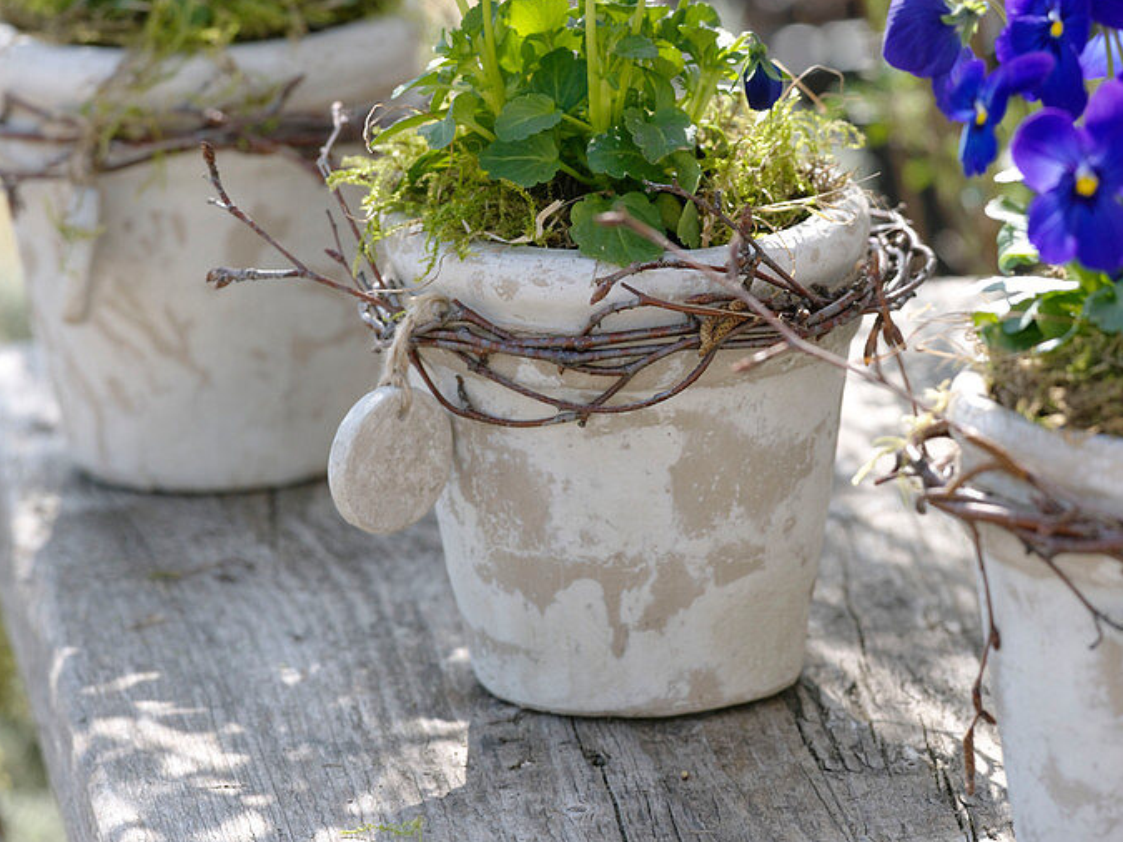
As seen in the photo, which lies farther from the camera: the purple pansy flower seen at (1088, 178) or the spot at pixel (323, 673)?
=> The spot at pixel (323, 673).
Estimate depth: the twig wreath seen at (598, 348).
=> Approximately 76.6 centimetres.
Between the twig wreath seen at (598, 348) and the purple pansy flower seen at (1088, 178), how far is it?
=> Approximately 16.2 centimetres.
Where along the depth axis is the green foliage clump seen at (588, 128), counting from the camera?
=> Approximately 78.3 centimetres.
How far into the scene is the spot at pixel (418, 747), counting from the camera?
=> Approximately 82.4 centimetres.
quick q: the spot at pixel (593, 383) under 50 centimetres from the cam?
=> No.
